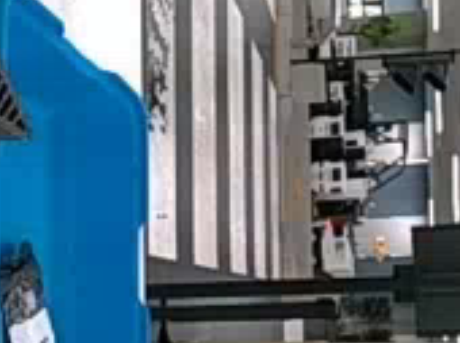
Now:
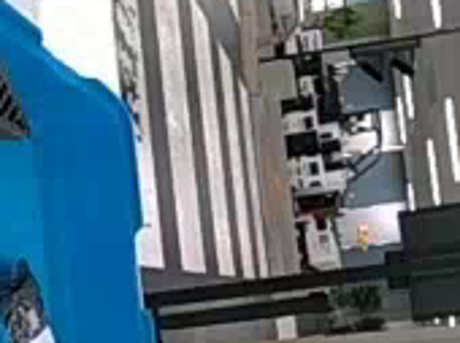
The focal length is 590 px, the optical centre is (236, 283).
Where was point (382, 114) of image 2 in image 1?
[410, 126]
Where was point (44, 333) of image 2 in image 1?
[40, 315]
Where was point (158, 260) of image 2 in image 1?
[171, 252]
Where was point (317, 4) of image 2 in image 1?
[356, 10]
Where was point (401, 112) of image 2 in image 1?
[430, 125]
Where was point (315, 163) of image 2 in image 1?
[337, 169]
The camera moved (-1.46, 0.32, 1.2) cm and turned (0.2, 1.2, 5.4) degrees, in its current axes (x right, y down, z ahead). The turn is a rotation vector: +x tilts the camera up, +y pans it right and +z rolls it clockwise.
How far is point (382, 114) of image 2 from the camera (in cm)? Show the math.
In image 1: (410, 126)
Lens distortion: small
Corrected for the turn = (410, 126) rotated by (-0.2, -1.2, -5.4) degrees = (381, 114)
Disparity in x = 381 - 382 = -1 px, too small to triangulate
Depth by eye ≈ 836.1 cm
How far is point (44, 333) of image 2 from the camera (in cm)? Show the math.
In image 1: (40, 315)
Lens distortion: small
Corrected for the turn = (40, 315) rotated by (-0.2, -1.2, -5.4) degrees = (30, 336)
Disparity in x = 30 - 44 = -14 px
Pixels from centre = 30 - 236 = -206 px
Depth = (focal length * move right - pixels from centre * move ahead) / disparity = (590 * (-1.46) - (-206) * 1.2) / (-14) = (-861.4 - (-247.2)) / (-14) = -614.2 / (-14) = 43.9 cm
